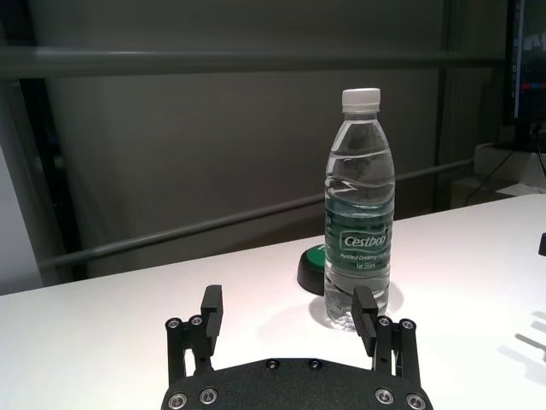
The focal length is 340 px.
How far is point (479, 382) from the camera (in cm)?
26.2
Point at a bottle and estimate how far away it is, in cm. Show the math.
Position in the image: (359, 185)
Edges: (326, 208), (393, 208)
Apparent size = 393 - 326 = 67 px
Actual size ~ 5.9 cm
Depth = focal length * actual size / apparent size = 340 * 5.9 / 67 = 29.9 cm
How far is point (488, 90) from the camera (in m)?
1.164
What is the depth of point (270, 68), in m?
0.709
